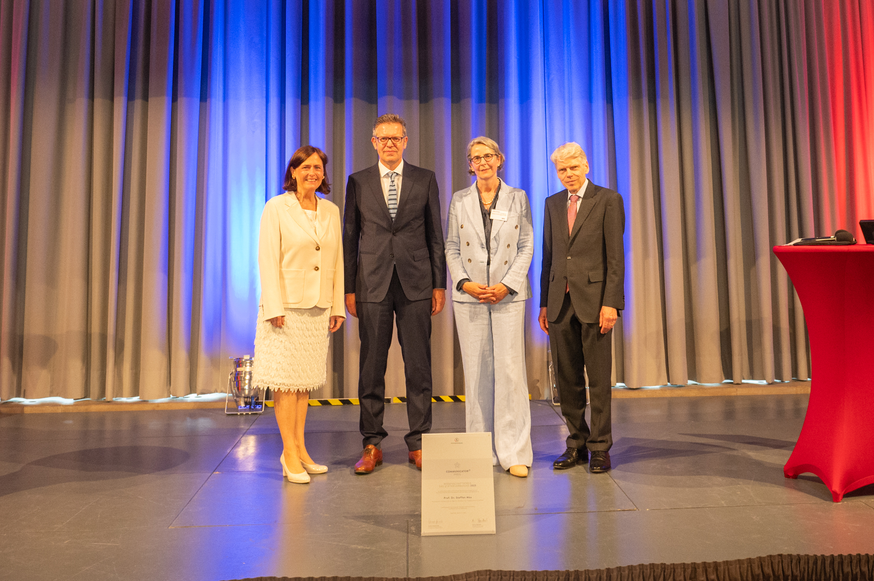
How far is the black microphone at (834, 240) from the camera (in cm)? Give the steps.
Edge pixels: (786, 243), (856, 241)
Real size across the line of sight ≈ 27.2 cm
Apparent size = √((856 − 786)² + (243 − 241)²) = 70 px
Focal length ≈ 610 px
Depth = focal length × real size ÷ apparent size = 610 × 27.2 ÷ 70 = 237.0 cm
